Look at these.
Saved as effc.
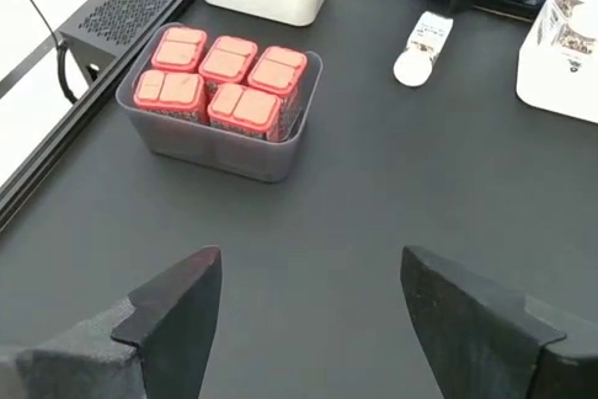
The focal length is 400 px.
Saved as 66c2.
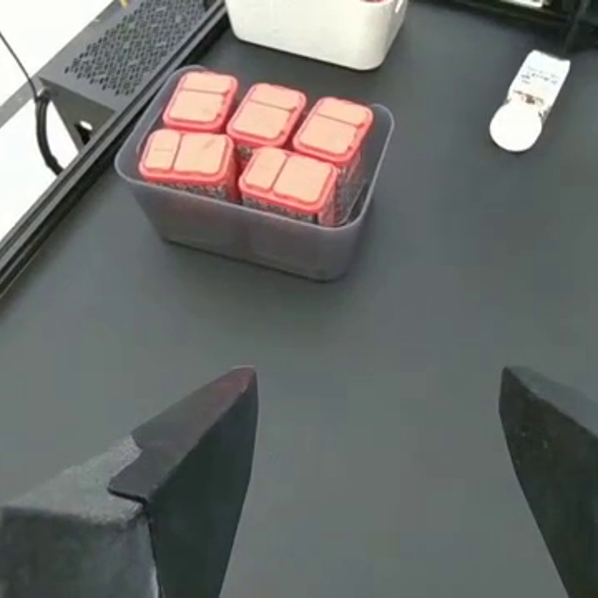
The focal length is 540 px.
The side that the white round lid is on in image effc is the right.
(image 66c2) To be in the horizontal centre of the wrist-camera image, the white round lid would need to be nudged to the left.
